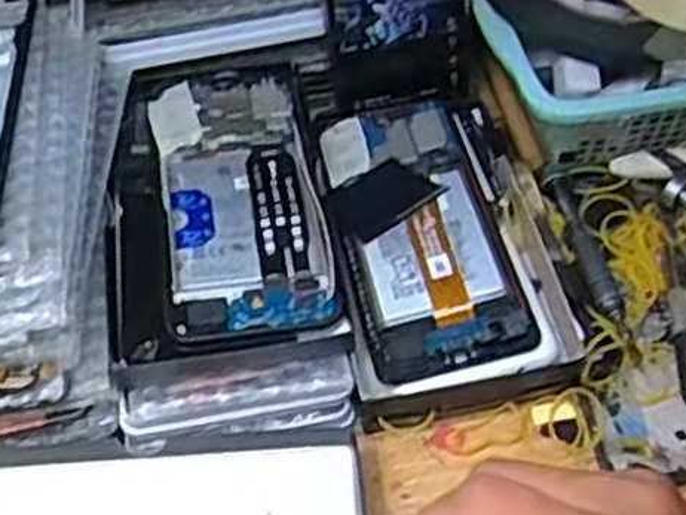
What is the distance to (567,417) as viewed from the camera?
43.1 centimetres

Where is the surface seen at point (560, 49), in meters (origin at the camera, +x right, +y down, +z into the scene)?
(0.111, -0.106, 0.483)

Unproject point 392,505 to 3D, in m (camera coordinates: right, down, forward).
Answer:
(0.022, 0.104, 0.419)

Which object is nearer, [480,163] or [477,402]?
[477,402]

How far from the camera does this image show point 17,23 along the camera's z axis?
1.409 feet

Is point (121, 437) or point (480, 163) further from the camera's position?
point (480, 163)

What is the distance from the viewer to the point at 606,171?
1.622 feet

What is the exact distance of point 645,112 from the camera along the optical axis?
46.0 centimetres

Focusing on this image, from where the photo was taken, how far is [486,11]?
49.1 centimetres

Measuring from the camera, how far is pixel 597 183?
49.7 centimetres

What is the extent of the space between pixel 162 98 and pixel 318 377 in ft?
0.56

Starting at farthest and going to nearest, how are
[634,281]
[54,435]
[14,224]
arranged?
[634,281] > [54,435] > [14,224]

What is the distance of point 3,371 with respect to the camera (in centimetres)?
38.7

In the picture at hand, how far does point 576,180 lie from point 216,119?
18.8 cm

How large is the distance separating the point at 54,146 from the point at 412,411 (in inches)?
7.49

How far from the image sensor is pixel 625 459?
1.366ft

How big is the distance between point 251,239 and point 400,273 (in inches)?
2.72

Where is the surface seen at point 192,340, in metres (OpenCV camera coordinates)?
(-0.063, 0.034, 0.418)

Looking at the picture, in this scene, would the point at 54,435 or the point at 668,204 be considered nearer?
the point at 54,435

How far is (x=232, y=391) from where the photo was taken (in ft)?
1.36

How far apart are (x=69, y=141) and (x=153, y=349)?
0.311 feet

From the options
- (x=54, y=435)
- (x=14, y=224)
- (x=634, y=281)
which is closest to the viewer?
(x=14, y=224)

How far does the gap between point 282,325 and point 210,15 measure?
0.554ft
